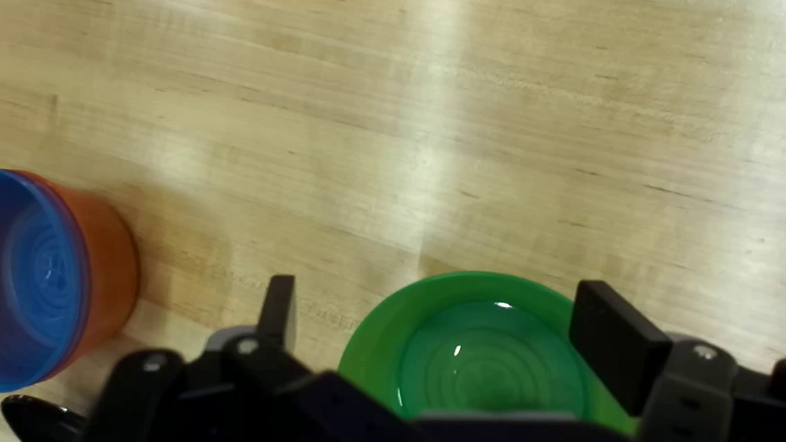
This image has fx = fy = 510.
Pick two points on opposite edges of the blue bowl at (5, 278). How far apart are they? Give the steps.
True span ~ 11.8 cm
Edges: (1, 170), (1, 391)
Apparent span = 391 - 170 = 221 px
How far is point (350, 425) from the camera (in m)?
0.083
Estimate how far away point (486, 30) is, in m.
0.234
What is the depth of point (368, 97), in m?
0.255
